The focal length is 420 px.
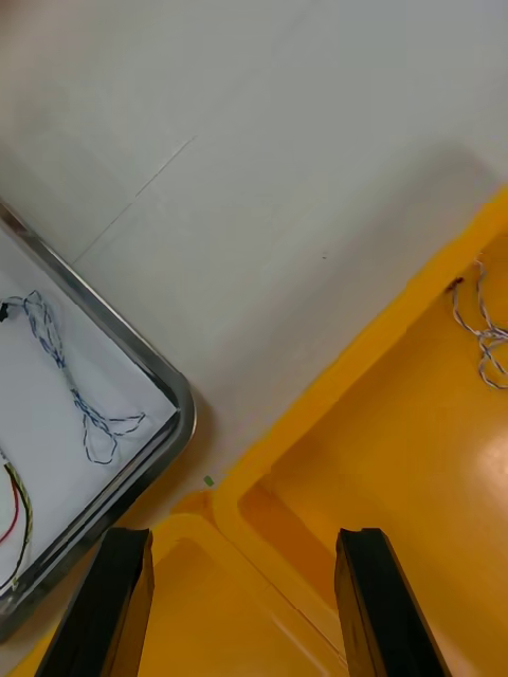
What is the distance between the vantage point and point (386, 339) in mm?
236

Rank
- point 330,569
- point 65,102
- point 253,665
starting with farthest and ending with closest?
point 65,102 → point 253,665 → point 330,569

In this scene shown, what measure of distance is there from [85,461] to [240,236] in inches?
8.16

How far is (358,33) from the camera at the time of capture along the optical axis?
12.10 inches

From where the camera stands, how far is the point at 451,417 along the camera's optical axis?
293mm

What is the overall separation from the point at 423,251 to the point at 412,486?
16.8 centimetres

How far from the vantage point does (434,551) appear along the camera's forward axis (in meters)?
0.291

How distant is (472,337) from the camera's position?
29.2 centimetres

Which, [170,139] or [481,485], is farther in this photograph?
[170,139]

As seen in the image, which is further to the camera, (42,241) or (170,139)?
(170,139)

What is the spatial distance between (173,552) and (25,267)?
0.811 feet

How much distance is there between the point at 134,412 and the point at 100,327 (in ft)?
0.229

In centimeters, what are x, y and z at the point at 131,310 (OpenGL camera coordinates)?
(-8.7, 2.1, -32.0)

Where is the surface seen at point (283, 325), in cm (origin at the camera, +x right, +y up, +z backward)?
(2.8, 0.9, -30.8)

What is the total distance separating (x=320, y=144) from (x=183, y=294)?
0.495 ft

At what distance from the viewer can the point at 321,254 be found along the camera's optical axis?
306mm

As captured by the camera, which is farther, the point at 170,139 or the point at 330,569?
the point at 170,139

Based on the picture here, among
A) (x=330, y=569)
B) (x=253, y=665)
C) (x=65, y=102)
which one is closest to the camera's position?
(x=330, y=569)

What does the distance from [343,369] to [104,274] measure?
197 millimetres

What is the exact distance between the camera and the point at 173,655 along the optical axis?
30.7cm

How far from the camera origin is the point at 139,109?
0.323 meters

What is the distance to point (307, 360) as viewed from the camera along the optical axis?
1.005 ft

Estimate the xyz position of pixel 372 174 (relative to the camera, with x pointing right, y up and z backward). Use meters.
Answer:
(0.093, 0.120, -0.304)
